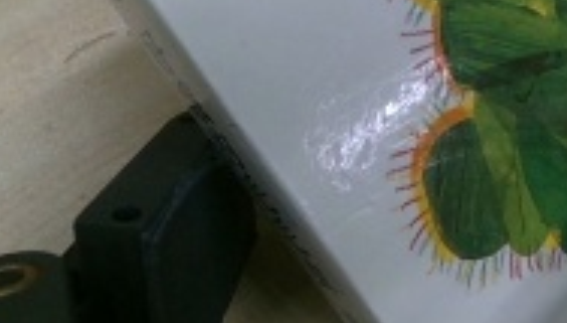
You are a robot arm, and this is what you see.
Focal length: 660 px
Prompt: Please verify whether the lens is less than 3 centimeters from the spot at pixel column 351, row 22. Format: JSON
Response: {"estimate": false}

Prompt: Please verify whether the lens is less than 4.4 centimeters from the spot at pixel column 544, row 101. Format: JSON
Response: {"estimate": false}

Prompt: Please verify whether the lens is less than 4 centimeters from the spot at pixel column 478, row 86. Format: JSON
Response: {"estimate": false}

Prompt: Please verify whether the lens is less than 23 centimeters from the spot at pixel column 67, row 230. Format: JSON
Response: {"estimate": true}

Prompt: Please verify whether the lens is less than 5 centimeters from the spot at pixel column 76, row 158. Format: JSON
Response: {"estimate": false}

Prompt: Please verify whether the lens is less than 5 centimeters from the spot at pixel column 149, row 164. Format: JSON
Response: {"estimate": false}

